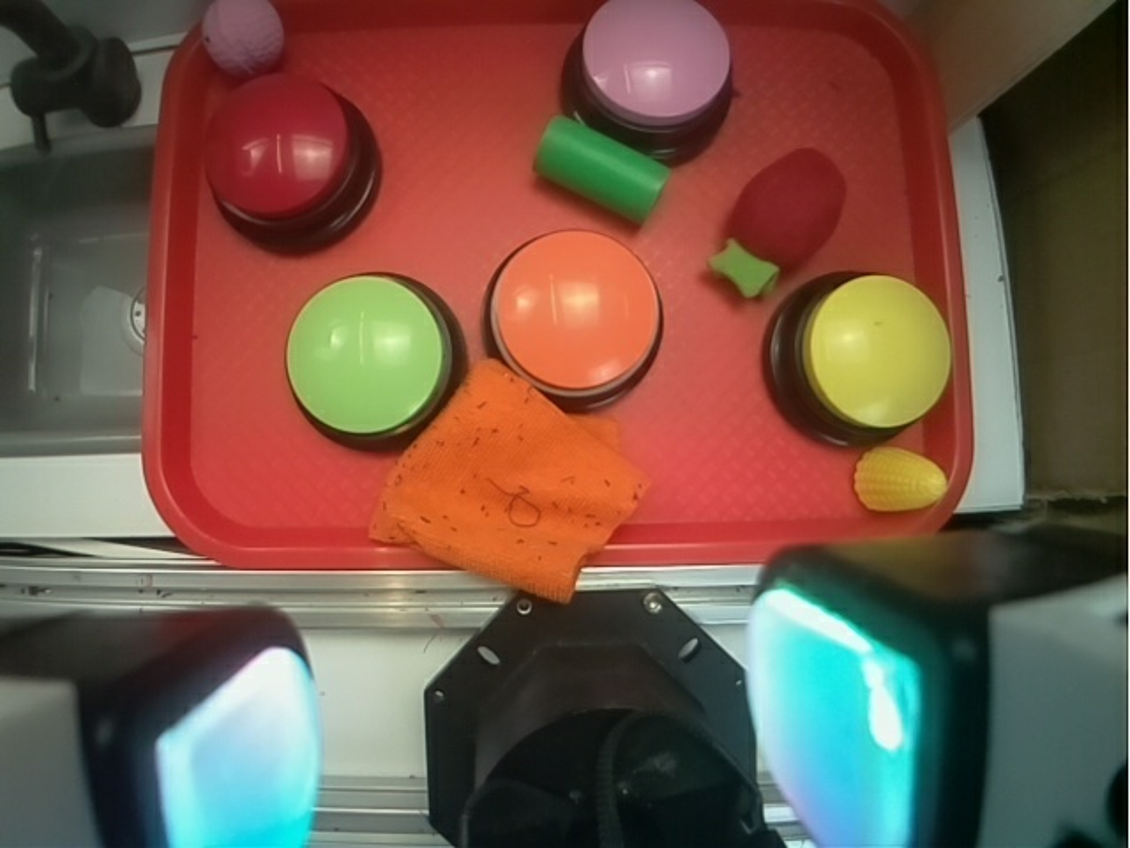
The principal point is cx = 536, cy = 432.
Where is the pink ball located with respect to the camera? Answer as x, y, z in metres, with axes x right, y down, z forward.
[-0.150, -0.204, 0.277]
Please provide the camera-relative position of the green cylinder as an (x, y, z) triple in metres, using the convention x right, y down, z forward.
[0.031, -0.125, 0.273]
